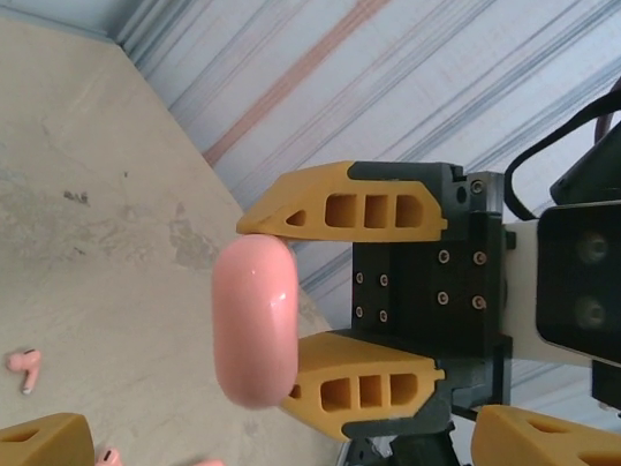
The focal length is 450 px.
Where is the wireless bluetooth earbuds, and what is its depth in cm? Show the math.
Location: (25, 366)
Edges: (23, 351), (23, 393)
Span in pixels = 393 - 351 = 42 px
Physical span ≈ 3.1 cm
Distance = focal length × physical span / span in pixels = 450 × 3.1 / 42 = 33.2 cm
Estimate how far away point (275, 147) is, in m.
0.79
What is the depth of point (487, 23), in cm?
64.3
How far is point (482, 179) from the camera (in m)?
0.17
